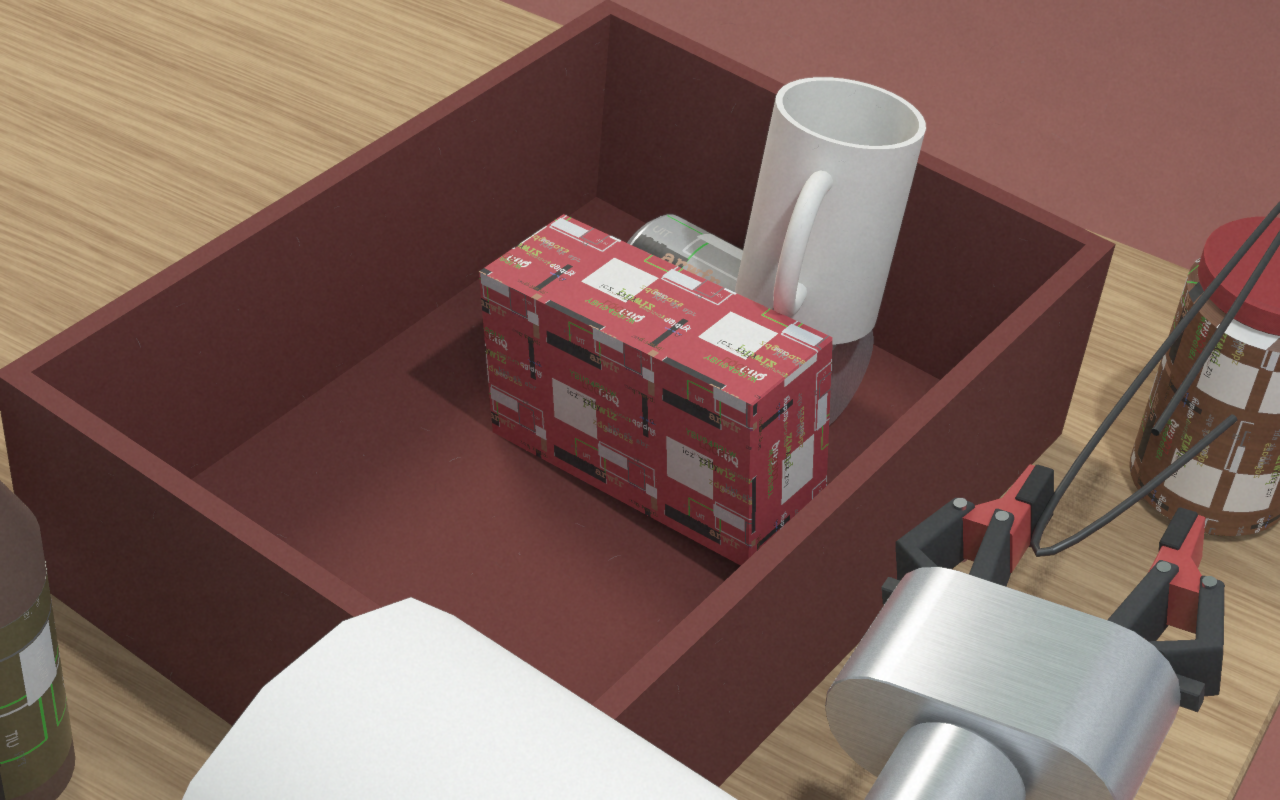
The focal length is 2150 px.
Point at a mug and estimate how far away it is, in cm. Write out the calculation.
Position in the image: (830, 203)
Endpoints: (797, 320), (858, 82)
Size in pixels = sqrt((858 - 797)^2 + (320 - 82)^2) = 246 px
True size: about 11.3 cm
Depth = focal length * true size / size in pixels = 2150 * 11.3 / 246 = 98.8 cm
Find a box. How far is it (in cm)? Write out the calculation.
Position in the image: (657, 385)
Endpoints: (482, 311), (826, 469)
Size in pixels = sqrt((826 - 482)^2 + (469 - 311)^2) = 379 px
True size: about 17.4 cm
Depth = focal length * true size / size in pixels = 2150 * 17.4 / 379 = 98.7 cm
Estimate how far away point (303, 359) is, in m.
1.025
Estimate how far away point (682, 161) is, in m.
1.126
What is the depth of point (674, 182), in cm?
113.8
